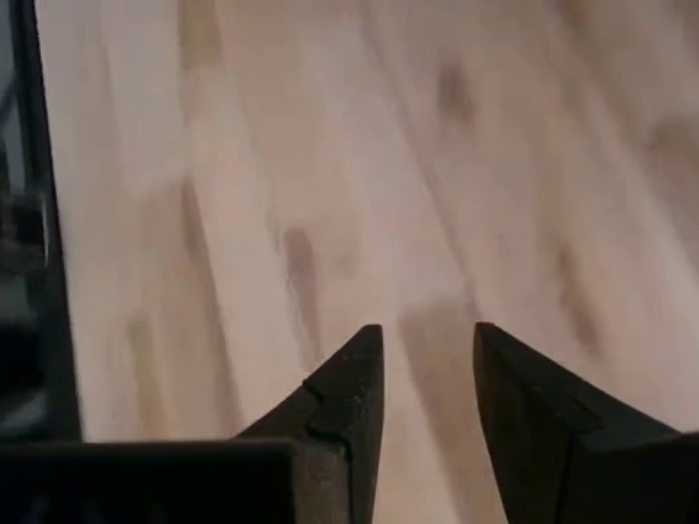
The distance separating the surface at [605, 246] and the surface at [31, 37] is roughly 40.5 cm.
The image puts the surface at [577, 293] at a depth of 20.5 cm.
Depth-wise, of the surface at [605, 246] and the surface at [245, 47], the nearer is the surface at [605, 246].
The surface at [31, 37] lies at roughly 35.5 cm from the camera.
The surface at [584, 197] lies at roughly 21.3 cm from the camera.
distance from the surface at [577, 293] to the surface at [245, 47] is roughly 23.8 cm
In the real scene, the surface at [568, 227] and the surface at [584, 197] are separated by 1.7 cm, point to point.
